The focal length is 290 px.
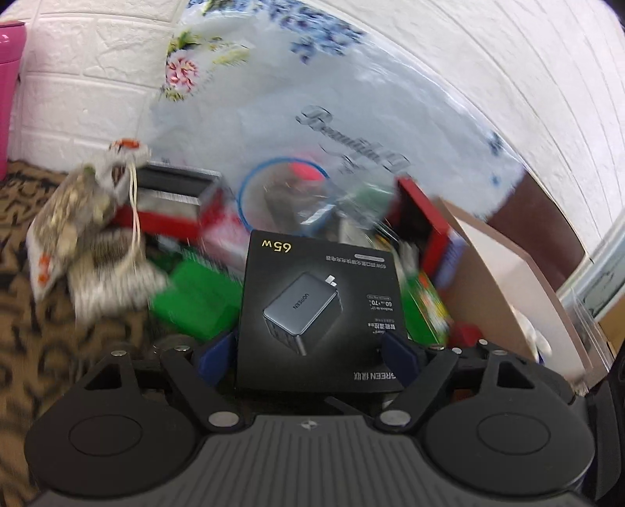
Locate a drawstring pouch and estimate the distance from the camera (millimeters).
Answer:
(78, 211), 150 millimeters

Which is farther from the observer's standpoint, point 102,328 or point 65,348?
point 102,328

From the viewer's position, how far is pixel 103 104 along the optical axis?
0.718 feet

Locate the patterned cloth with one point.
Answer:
(35,343)

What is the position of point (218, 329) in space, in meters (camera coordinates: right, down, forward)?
(-0.062, 0.045, 0.190)

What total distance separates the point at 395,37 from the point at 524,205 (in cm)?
33.3

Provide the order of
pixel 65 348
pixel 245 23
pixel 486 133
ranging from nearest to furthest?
pixel 65 348, pixel 245 23, pixel 486 133

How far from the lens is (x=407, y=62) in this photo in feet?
0.760

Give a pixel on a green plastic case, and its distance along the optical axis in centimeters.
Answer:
(195, 300), 19.7 centimeters

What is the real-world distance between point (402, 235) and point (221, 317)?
206 millimetres

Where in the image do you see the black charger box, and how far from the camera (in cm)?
(318, 312), 13.9 cm

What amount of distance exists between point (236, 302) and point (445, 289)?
0.700 ft

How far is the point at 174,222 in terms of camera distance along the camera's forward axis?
220 millimetres

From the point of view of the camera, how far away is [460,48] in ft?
0.771

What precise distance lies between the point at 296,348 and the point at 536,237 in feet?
1.769

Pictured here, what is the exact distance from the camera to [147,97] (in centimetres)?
23.0

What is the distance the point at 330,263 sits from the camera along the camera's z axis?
16.1 centimetres

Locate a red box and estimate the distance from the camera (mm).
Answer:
(420,218), 257 mm

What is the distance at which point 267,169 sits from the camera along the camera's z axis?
0.972ft

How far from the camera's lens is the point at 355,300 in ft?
0.505

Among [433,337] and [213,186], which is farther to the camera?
[213,186]

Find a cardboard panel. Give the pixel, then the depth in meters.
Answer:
[508, 281], 0.469 meters

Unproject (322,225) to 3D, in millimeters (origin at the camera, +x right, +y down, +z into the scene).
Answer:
(13, -34, 254)
